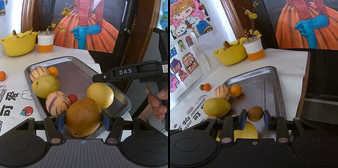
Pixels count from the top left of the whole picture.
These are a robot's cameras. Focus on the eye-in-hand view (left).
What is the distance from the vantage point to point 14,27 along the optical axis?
39.1 centimetres

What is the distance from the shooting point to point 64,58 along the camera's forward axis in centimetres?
36.5

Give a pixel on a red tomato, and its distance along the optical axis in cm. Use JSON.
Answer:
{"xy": [73, 98], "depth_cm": 20.0}

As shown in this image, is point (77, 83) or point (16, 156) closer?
point (16, 156)

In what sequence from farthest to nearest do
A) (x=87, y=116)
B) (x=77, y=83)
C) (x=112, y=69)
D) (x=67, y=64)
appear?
(x=67, y=64)
(x=77, y=83)
(x=112, y=69)
(x=87, y=116)

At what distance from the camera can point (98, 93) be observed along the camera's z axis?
185mm

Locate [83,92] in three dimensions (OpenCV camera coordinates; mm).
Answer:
(-1, 21, 247)

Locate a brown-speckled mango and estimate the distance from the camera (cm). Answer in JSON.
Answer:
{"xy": [83, 117], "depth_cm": 11.2}

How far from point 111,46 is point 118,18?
29.8 centimetres

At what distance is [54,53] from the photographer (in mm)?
438

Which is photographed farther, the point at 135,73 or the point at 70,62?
the point at 70,62

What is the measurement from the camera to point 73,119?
0.11m

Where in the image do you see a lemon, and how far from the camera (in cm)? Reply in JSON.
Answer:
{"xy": [100, 95], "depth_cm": 18.4}

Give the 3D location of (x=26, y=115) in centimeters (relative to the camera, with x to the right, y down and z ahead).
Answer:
(-11.9, 6.3, 16.3)

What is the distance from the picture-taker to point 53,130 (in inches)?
2.80

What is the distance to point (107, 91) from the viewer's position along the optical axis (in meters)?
0.19

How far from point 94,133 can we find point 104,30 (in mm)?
834

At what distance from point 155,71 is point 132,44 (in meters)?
0.84

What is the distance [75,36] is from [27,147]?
82.2cm

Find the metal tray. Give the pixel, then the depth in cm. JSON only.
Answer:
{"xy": [77, 61], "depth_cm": 35.4}

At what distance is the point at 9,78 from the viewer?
242 millimetres
